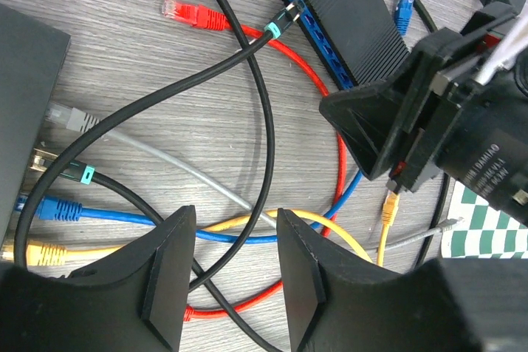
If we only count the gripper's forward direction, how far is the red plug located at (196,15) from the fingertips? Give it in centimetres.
Roughly 14.0 centimetres.

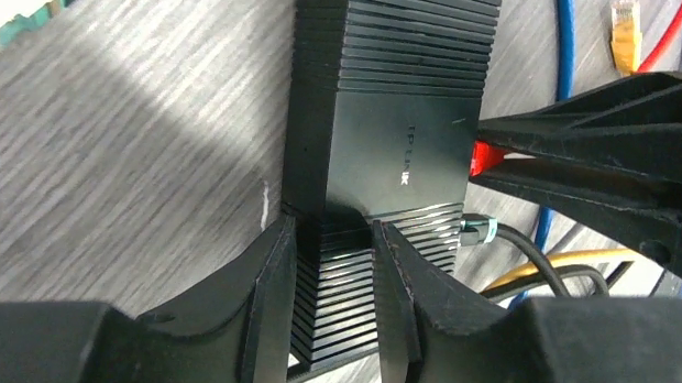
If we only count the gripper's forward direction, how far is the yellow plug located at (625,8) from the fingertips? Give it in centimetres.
Roughly 14.7 centimetres.

